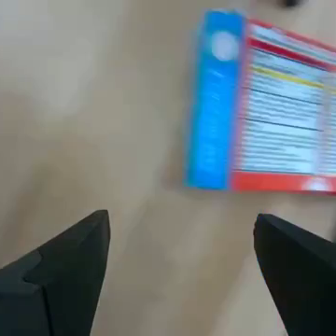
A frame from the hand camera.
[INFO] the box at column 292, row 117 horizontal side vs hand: Right
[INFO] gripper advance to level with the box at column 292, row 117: 2.9 in
